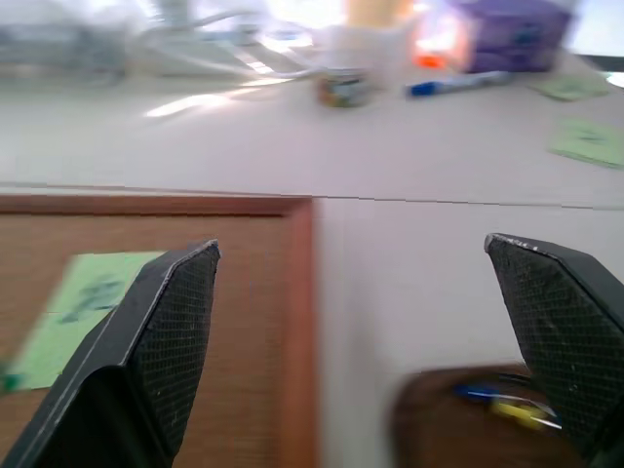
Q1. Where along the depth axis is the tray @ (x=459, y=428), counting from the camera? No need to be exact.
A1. about 144 mm

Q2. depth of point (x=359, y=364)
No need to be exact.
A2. about 173 mm

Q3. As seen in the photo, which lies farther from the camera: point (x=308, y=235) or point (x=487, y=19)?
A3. point (x=487, y=19)

